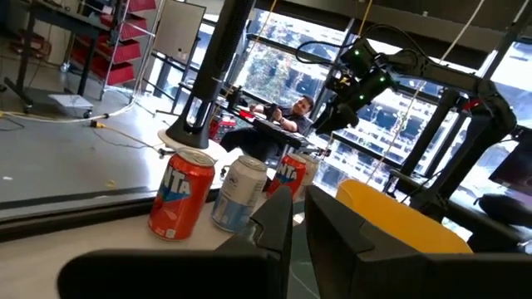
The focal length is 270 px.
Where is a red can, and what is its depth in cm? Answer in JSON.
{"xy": [189, 174], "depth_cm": 35.1}
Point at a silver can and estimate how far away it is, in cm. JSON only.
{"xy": [244, 182], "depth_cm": 43.3}
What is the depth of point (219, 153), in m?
1.64
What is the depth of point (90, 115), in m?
3.24
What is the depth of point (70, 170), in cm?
205.8
